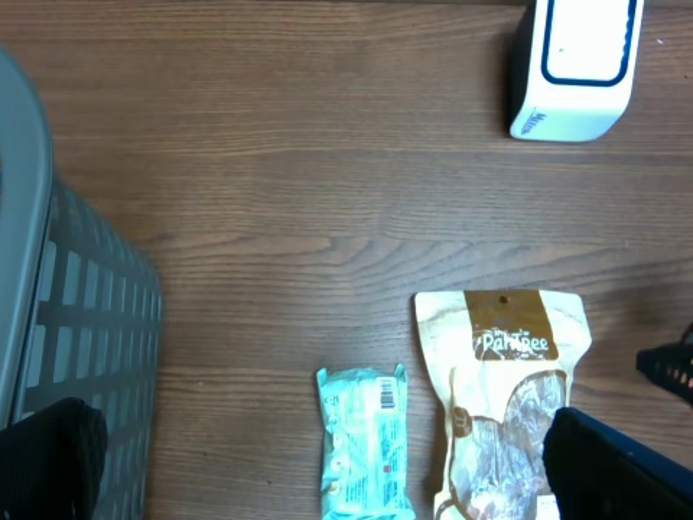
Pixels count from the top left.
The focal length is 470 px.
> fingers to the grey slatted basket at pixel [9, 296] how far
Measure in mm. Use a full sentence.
Distance from the claw tips to the grey slatted basket at pixel [9, 296] is estimated at 97 mm.
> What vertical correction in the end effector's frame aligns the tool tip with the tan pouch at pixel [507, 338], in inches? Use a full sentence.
The TCP, moving up or down in the tool frame to center on the tan pouch at pixel [507, 338], needs to go 6.2 in down.
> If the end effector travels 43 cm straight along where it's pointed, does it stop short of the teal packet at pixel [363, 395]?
nope
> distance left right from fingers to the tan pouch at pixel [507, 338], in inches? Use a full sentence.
In the left-right direction, the tan pouch at pixel [507, 338] is displaced from the claw by 6.1 in right.
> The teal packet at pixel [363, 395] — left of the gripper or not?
nope
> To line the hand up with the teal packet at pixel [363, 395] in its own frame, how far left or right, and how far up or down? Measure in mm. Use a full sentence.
The alignment correction needed for the teal packet at pixel [363, 395] in the gripper's frame is 35 mm right and 202 mm down.
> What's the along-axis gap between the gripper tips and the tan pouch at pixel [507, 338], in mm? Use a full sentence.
For the fingertips to be even with the tan pouch at pixel [507, 338], the arm must advance 252 mm.
